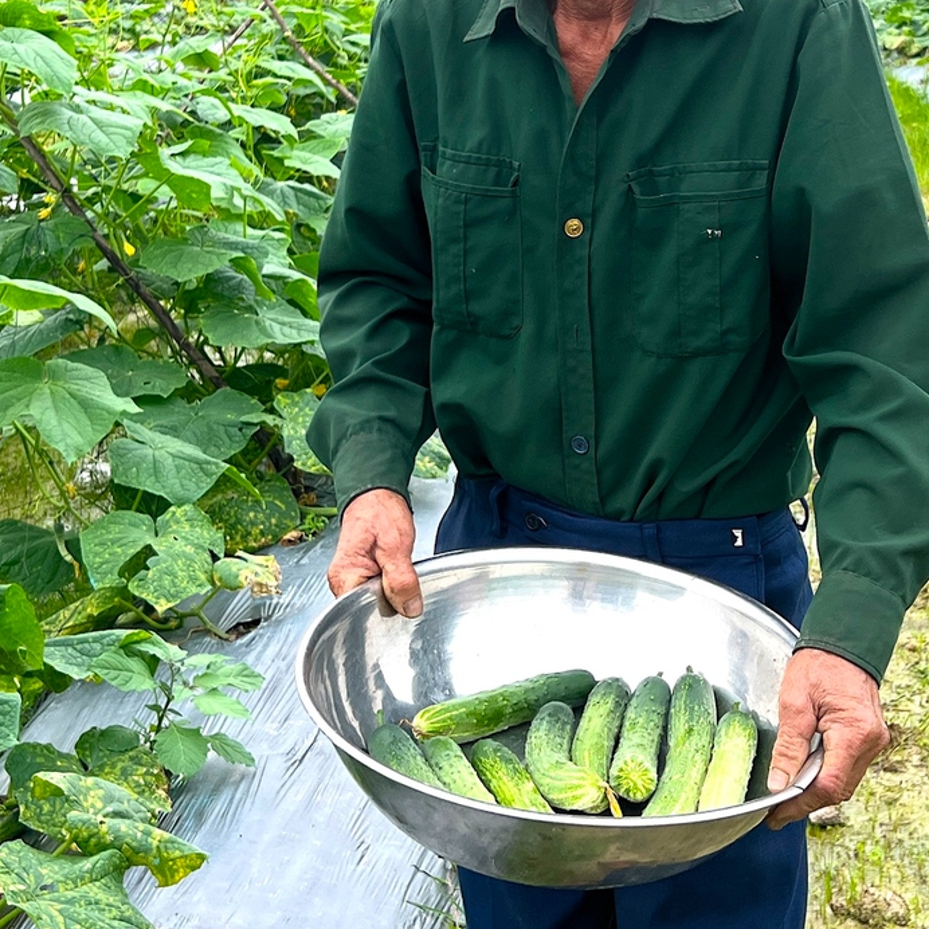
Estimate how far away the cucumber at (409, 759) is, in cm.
180.5
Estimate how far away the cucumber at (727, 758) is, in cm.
174.1
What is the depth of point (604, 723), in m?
1.852
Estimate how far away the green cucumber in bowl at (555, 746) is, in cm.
176.9
